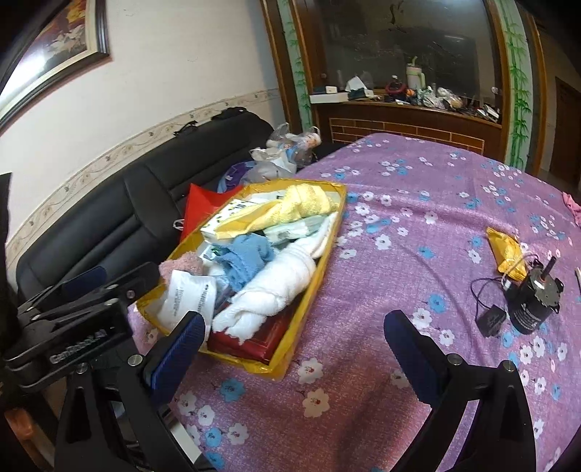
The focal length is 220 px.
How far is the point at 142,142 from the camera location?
96.4 cm

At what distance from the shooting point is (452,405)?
4.2 cm

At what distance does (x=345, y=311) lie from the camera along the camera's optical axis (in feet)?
0.722

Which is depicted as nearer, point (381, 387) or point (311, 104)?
point (381, 387)

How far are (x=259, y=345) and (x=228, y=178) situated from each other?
3.661ft

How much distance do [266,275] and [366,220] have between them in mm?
211

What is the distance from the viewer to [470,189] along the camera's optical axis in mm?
359

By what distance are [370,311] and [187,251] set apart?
0.244 metres

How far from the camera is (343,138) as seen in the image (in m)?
1.299

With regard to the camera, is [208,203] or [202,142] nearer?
[208,203]

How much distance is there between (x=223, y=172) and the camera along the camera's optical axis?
1162 millimetres

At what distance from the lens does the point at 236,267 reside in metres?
0.185

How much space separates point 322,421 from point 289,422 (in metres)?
0.027

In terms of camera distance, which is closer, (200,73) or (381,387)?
(381,387)

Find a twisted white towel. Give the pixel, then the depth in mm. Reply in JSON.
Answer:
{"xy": [276, 294], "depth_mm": 170}

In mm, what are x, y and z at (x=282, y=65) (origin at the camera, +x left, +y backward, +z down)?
(81, -1231, -1335)

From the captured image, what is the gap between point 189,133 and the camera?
1.065 metres

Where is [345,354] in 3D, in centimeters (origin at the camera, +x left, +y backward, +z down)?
(-4.7, -18.5, 9.7)
